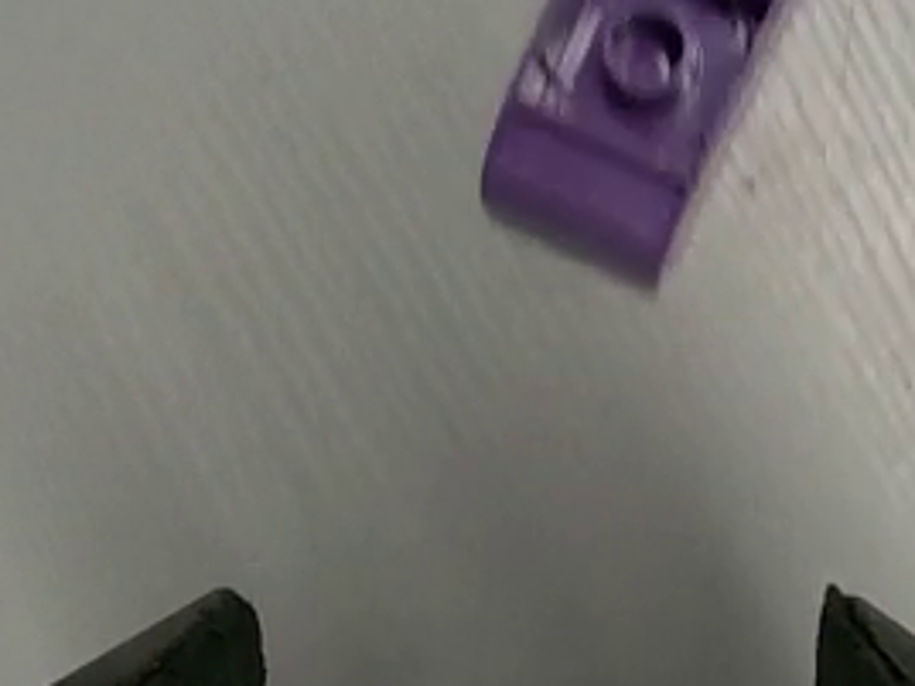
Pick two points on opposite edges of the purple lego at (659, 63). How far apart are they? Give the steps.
Actual size ≈ 3.2 cm
Edge pixels: (544, 7), (738, 101)
Apparent size = √((738 - 544)² + (101 - 7)²) = 216 px
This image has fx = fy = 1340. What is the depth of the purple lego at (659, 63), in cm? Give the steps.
Depth = focal length × actual size / apparent size = 1340 × 3.2 / 216 = 19.9 cm
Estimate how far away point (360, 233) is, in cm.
22.5
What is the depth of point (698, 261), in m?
0.219
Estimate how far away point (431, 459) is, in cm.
22.8
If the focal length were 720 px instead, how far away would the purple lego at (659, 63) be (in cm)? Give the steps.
Depth = focal length × actual size / apparent size = 720 × 3.2 / 216 = 10.7 cm
